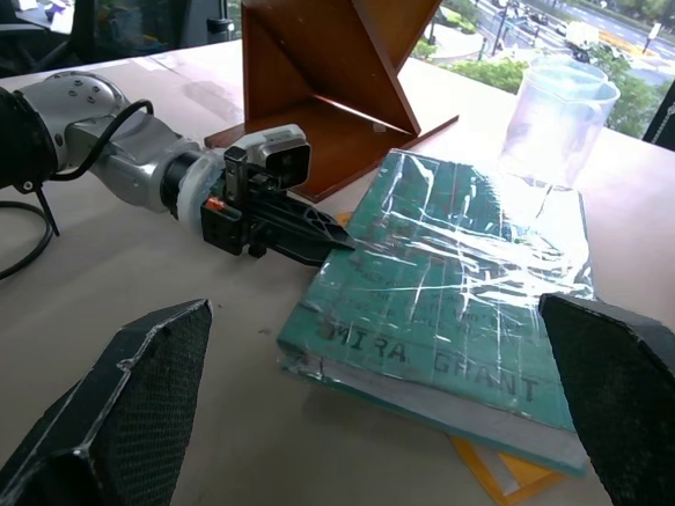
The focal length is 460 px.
### I'm trying to tell which is farther from the camera, point (323, 378) or point (354, 102). Answer in a sentence.
Out of point (323, 378) and point (354, 102), the one further from the camera is point (354, 102).

### Give me the range from the camera to point (498, 103). Answer in a sentence.
Looking through the camera, point (498, 103) is about 26 in away.

### So how far away from us is point (102, 20) in this picture? Answer in a sentence.
The scene depth at point (102, 20) is 39 in.

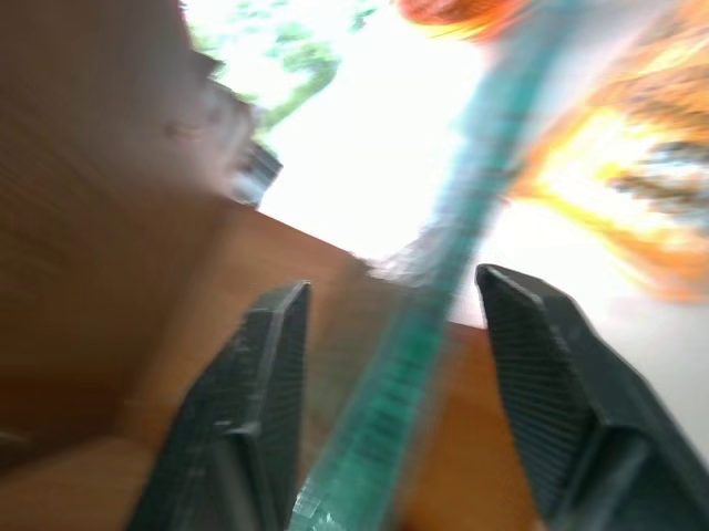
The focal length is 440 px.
### I'm trying to tell which is farther from the camera, point (535, 407) or point (664, 236). Answer in a sentence.
Out of point (535, 407) and point (664, 236), the one further from the camera is point (664, 236).

### Give me the range from the camera to point (658, 240). Answer in a sentence.
Looking through the camera, point (658, 240) is about 12 in away.

### So how far away from us is point (691, 159) in this picture? Answer in a sentence.
The scene depth at point (691, 159) is 11 in.

